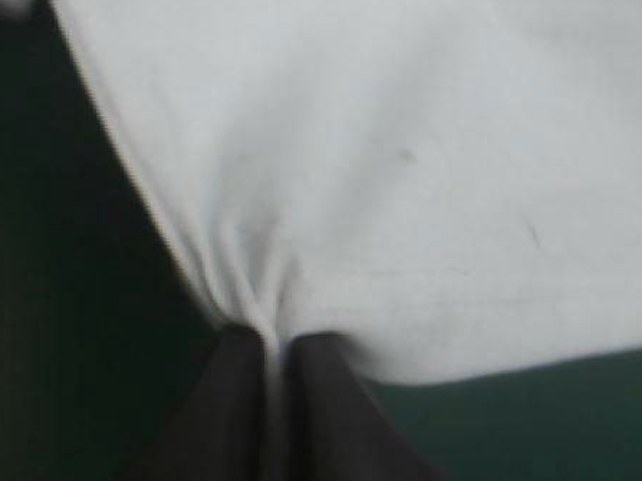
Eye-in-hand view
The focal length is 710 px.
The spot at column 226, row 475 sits 3 in from the camera.
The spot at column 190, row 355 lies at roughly 9 in from the camera.
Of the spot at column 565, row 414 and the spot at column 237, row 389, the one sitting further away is the spot at column 565, row 414.
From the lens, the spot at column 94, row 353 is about 9 in away.
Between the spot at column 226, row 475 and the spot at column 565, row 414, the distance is 8 in.
